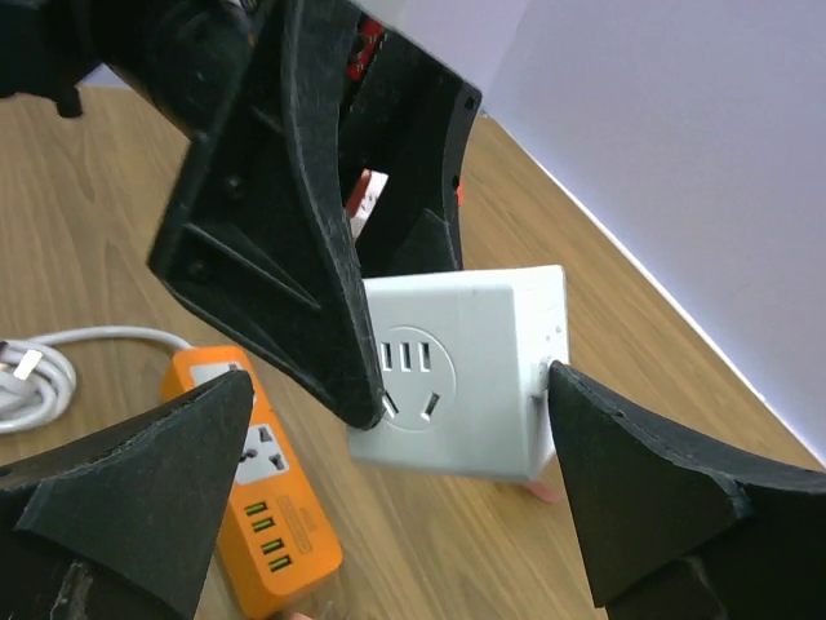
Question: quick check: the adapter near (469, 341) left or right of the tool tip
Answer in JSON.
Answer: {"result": "right"}

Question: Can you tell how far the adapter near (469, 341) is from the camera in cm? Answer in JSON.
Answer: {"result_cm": 13.6}

